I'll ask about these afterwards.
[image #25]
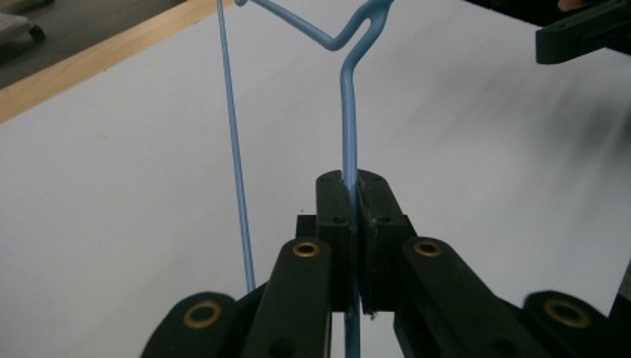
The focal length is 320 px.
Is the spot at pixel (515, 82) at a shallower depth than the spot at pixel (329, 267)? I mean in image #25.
No.
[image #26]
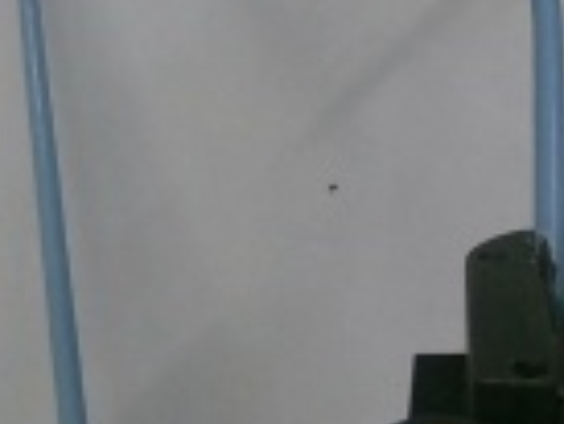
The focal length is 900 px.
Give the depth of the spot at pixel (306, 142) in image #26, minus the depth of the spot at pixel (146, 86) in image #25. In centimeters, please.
-15
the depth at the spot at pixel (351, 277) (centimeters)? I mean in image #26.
18
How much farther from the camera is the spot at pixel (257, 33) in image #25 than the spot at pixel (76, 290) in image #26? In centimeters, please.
21
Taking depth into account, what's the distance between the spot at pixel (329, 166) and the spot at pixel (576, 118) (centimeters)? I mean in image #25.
25
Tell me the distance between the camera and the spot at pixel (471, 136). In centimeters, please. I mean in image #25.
30
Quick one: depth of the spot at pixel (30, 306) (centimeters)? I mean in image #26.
20
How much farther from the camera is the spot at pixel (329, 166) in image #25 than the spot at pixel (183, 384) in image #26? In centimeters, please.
10
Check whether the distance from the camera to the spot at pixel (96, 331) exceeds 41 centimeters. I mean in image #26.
No.
